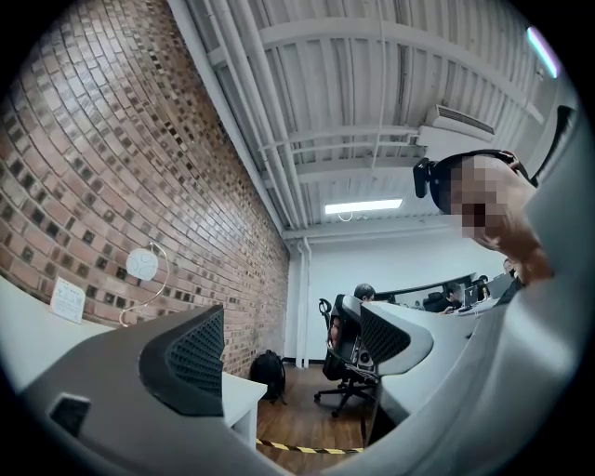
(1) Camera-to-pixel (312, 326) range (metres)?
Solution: 2.36m
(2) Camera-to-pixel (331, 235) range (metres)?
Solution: 2.88m
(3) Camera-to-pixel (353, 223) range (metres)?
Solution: 2.87m
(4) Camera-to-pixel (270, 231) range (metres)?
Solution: 2.19m
